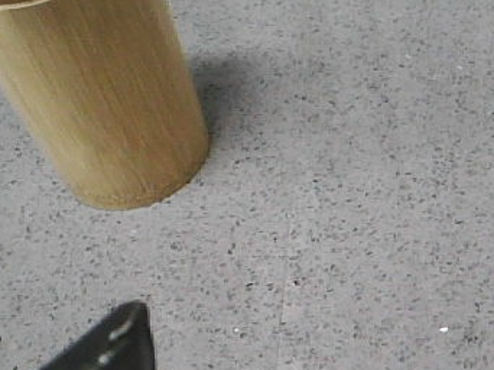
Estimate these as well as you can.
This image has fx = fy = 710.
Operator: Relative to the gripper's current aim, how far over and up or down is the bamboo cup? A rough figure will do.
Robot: 0.11 m to the left, 0.01 m up.
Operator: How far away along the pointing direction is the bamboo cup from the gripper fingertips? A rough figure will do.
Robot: 0.18 m.
